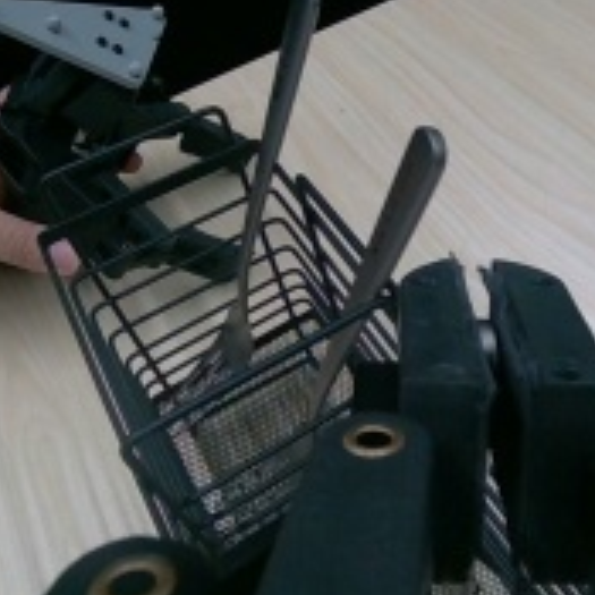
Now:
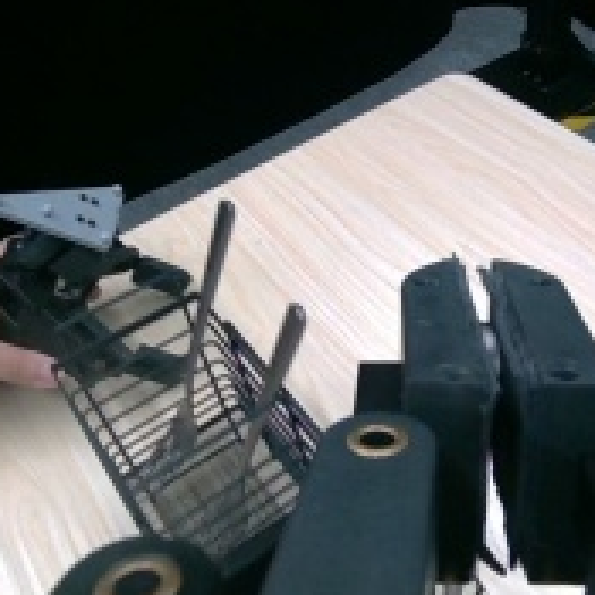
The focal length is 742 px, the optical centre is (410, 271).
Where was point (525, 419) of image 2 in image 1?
on the gripper
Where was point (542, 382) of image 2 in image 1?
on the gripper
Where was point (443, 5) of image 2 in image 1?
out of view
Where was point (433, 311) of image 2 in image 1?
on the gripper
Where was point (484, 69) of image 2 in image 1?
out of view
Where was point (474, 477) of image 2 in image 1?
on the gripper
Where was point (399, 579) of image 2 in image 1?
on the gripper
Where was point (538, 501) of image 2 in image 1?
on the gripper
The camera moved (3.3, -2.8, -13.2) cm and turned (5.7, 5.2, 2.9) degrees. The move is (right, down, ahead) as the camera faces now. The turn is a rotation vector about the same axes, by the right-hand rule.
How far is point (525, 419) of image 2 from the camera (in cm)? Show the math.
Match in image 1: it moves with the camera, so can't triangulate
Estimated depth ≈ 7.7 cm
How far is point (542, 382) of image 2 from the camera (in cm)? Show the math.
Match in image 1: it moves with the camera, so can't triangulate
Estimated depth ≈ 7.6 cm
